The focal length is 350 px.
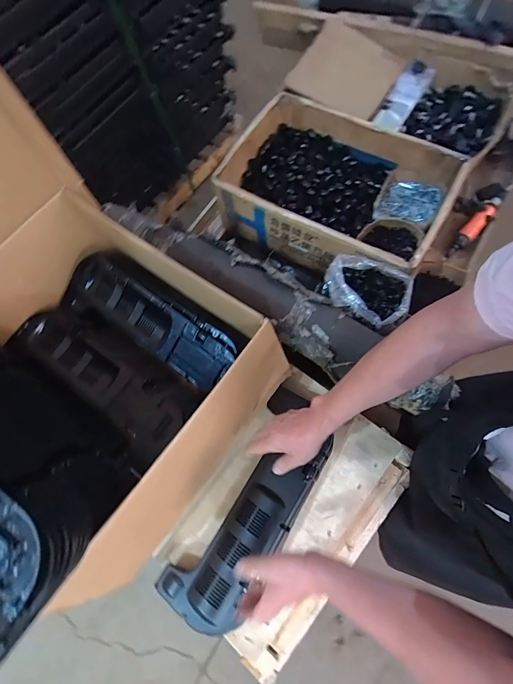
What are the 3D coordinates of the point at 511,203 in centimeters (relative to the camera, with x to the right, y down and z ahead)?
(67.0, -36.5, 91.2)

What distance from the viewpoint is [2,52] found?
1213mm

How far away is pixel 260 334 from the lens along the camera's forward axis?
0.617 m

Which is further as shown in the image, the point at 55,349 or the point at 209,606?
the point at 55,349

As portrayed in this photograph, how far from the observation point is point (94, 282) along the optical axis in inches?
32.88

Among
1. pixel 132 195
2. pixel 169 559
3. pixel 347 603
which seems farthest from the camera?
pixel 132 195

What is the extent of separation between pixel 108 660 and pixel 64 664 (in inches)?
5.98

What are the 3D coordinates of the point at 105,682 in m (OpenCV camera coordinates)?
(-0.534, 1.200, 1.223)

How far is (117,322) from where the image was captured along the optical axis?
2.706ft

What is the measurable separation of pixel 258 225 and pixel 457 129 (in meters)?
0.586

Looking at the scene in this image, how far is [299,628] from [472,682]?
1.415ft

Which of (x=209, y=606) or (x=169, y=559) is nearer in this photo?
(x=209, y=606)

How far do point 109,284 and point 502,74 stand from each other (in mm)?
1126

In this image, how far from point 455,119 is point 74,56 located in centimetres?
131.0

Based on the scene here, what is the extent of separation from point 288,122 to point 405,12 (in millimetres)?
436

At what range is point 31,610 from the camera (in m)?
0.400

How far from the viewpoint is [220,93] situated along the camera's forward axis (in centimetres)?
184.3

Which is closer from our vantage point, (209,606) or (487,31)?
(209,606)

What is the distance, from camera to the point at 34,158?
64.0cm

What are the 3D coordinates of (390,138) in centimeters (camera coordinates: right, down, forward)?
(32.6, -49.8, 84.6)

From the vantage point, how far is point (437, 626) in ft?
1.323

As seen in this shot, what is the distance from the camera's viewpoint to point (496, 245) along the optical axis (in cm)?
90.7

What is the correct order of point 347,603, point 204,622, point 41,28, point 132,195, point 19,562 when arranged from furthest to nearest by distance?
point 132,195 → point 41,28 → point 204,622 → point 347,603 → point 19,562
